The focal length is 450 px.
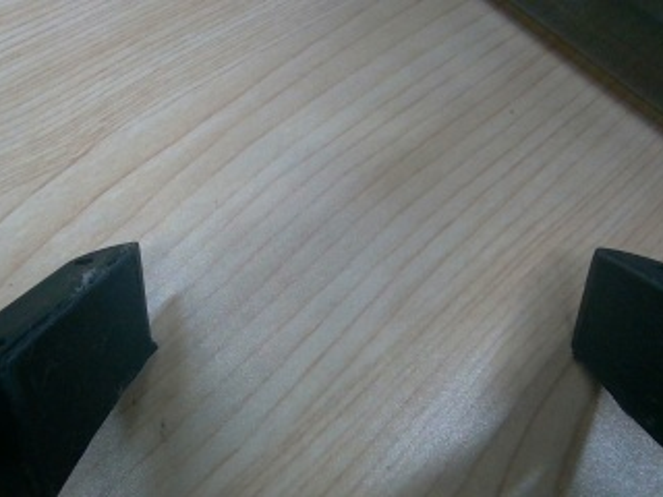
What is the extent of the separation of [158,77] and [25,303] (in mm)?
86

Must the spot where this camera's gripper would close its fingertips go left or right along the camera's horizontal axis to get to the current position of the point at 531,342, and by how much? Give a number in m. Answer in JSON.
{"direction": "right", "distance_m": 0.037}

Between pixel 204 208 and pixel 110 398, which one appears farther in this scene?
pixel 204 208

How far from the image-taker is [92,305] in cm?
6.8

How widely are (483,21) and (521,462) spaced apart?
12.5cm

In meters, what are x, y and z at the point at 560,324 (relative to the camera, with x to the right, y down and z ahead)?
(0.050, 0.017, 0.100)

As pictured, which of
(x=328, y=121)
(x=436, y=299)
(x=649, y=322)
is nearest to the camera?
(x=649, y=322)

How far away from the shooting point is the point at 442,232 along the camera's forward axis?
0.109 metres

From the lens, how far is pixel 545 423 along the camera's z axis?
0.298 feet

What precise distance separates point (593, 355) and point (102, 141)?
4.92 inches

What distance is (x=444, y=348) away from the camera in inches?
3.80

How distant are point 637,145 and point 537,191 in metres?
0.033

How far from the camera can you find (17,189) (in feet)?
0.363

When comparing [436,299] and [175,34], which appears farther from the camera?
[175,34]

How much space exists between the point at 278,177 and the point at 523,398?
7.5 cm

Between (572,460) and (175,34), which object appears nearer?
(572,460)

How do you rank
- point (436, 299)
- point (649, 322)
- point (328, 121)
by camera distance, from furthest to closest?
point (328, 121), point (436, 299), point (649, 322)

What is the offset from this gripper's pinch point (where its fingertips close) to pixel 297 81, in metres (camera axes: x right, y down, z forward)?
(-0.016, -0.055, 0.014)

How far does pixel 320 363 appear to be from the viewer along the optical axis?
0.094 m

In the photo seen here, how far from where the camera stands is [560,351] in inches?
3.83

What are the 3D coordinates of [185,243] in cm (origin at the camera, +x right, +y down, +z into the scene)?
(-3.5, -0.1, 10.5)

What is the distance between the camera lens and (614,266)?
7.8 cm

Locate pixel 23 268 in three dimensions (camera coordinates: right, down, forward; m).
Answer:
(-0.071, 0.005, 0.102)

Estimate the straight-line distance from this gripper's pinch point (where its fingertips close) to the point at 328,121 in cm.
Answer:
4.4

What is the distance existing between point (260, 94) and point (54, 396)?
9.3 centimetres

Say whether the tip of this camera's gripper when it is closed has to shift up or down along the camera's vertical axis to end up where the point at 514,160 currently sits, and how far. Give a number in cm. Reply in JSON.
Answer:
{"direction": "up", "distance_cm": 3.1}

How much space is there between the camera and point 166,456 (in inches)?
3.39
